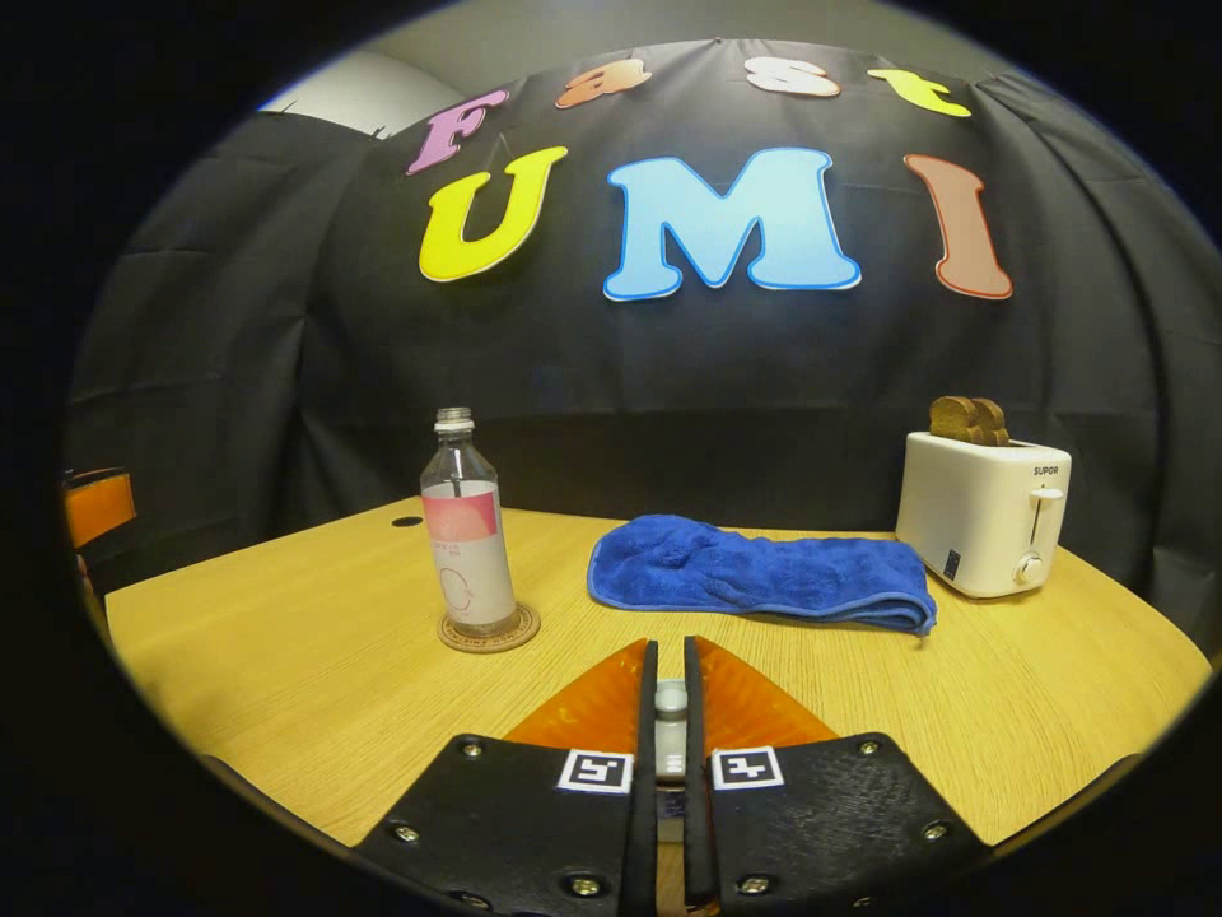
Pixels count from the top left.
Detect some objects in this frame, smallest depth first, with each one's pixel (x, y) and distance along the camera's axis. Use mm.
1. clear plastic bottle: [460, 489], 258 mm
2. white toaster: [987, 520], 273 mm
3. round woven coaster: [526, 627], 301 mm
4. blue towel: [649, 562], 393 mm
5. blue letter M: [780, 190], 437 mm
6. yellow letter U: [444, 255], 561 mm

